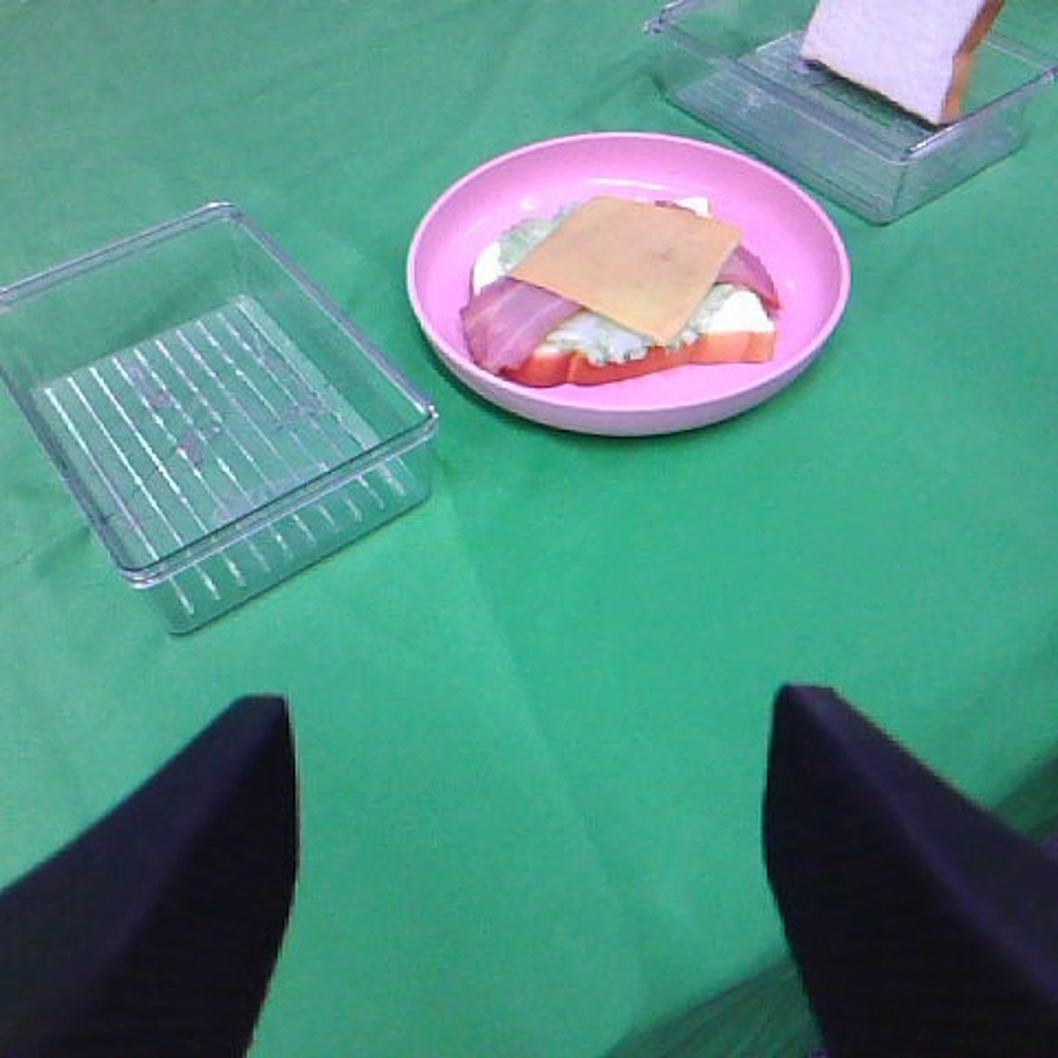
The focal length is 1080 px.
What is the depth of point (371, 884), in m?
0.363
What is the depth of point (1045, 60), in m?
0.605
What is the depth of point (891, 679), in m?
0.408
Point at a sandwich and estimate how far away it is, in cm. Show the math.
Pixel: (600, 292)
Edge pixels: (464, 308), (763, 268)
Size in the image = √((763 − 464)² + (308 − 268)²) = 302 px
Physical size ≈ 14.5 cm
Distance from the camera = focal length × physical size / size in the image = 1080 × 14.5 / 302 = 51.9 cm
